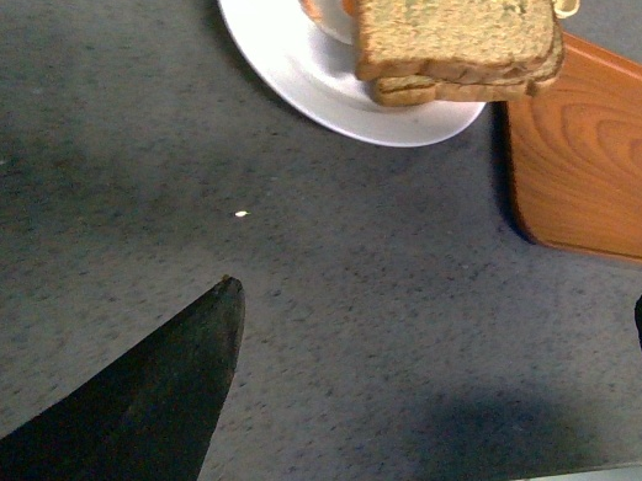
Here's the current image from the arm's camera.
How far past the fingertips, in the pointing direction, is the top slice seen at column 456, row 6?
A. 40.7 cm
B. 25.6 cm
B

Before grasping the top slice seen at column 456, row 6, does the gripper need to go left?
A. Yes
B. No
B

